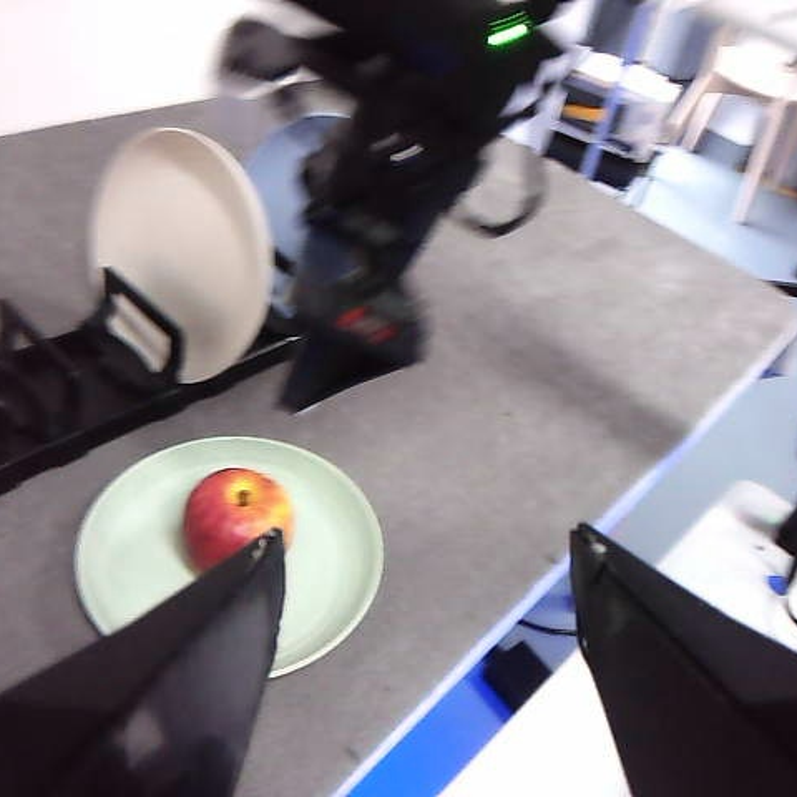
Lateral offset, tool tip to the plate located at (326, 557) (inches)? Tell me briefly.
It's 2.9 inches left.
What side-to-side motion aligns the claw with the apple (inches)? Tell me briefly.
For the apple: 4.9 inches left.
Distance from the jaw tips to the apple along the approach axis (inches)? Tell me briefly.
12.4 inches from the fingertips.
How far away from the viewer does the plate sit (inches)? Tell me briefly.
21.5 inches.
